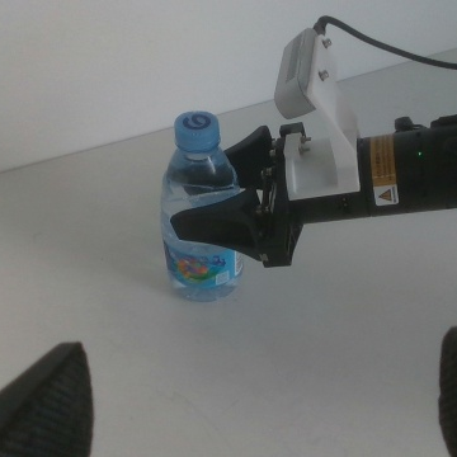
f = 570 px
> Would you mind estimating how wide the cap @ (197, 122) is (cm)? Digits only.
2.9
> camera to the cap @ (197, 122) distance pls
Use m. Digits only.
0.391
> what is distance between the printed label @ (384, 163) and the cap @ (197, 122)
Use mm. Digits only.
129
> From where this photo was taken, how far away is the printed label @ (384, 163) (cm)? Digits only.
34.7
